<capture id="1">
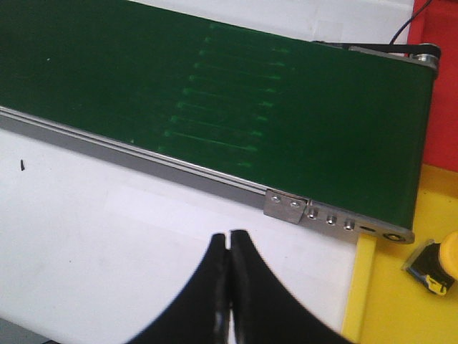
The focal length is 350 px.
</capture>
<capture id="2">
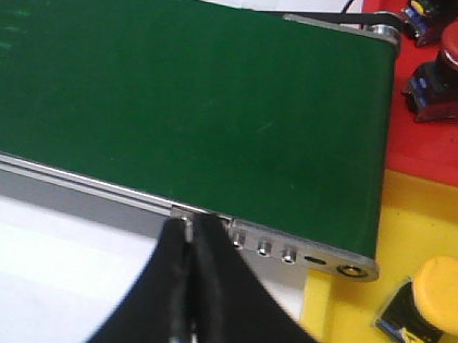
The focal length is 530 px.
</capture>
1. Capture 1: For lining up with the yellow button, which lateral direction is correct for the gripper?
Right
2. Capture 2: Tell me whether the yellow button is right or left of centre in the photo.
Right
